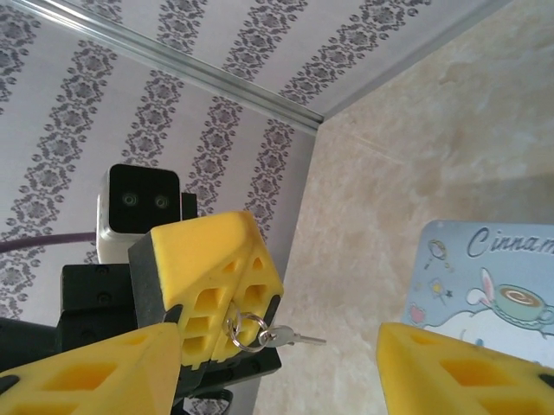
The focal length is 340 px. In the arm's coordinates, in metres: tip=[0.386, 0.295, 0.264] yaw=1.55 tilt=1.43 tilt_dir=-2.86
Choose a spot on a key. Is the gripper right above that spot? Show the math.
Key: pixel (281, 335)
Spot straight below the gripper: right of the picture
Offset right in the picture ≈ -0.051 m
Offset up in the picture ≈ 0.028 m
Picture right, in the arm's axes = (cos(yaw), sin(yaw)) = (cos(1.55), sin(1.55)) = (0.021, 1.000)
Picture up, in the arm's axes = (-sin(yaw), cos(yaw)) = (-1.000, 0.021)
Move = offset right * picture right + offset up * picture up = -0.051 * (0.021, 1.000) + 0.028 * (-1.000, 0.021) = (-0.029, -0.050) m
Goal = tip + move = (0.386, 0.295) + (-0.029, -0.050) = (0.357, 0.245) m
Distance to move = sqrt((-0.029)^2 + (-0.050)^2) = 0.058 m
Lined up (within 0.02 m)? 0.058 >= 0.02, so no
